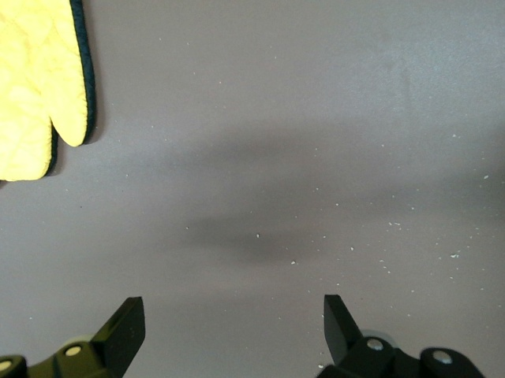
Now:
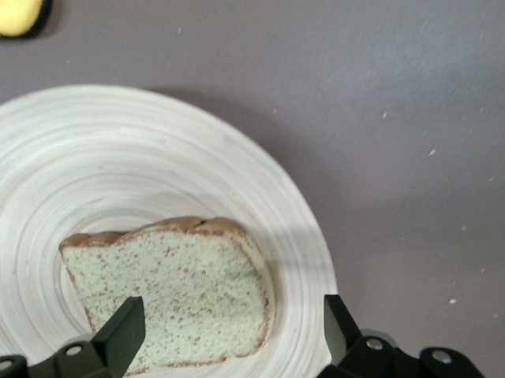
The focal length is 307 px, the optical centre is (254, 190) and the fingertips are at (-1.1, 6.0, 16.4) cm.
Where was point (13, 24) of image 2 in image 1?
[34, 175]
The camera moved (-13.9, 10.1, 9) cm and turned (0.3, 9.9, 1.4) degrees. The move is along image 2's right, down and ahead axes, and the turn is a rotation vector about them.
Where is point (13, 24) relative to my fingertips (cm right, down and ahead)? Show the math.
In image 1: (34, 175)
Lens distortion: small
With the camera's turn undone = (34, 175) rotated by (-0.3, -9.9, -1.4) degrees = (-59, 181)
Parallax in y = 181 - 24 = 157 px
Pixels from centre = 181 - 190 = -9 px
Depth = (focal length * move down - pixels from centre * move ahead) / parallax = (307 * 10.1 - (-9) * 9) / 157 = (3100.7 - (-81)) / 157 = 3181.7 / 157 = 20.3 cm
Right of the camera: about -16.1 cm
Down from the camera: about -11.1 cm
Offset = (right, down, depth) - fingertips = (-16.1, -11.1, 20.3) - (-1.1, 6.0, 16.4) = (-15.0, -17.1, 3.9) cm
Between the fingers? no
